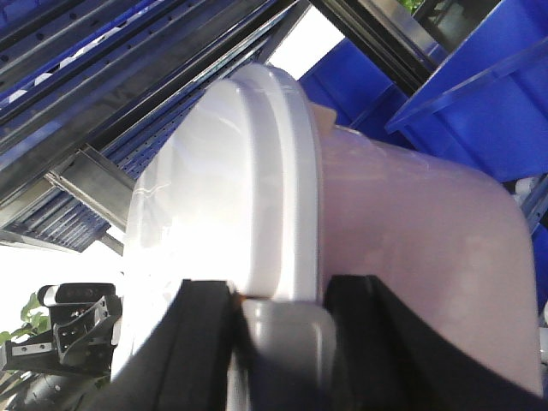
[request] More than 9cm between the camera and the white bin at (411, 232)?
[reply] yep
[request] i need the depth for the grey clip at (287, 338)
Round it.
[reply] Maybe 9cm.
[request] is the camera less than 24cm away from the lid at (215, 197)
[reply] yep
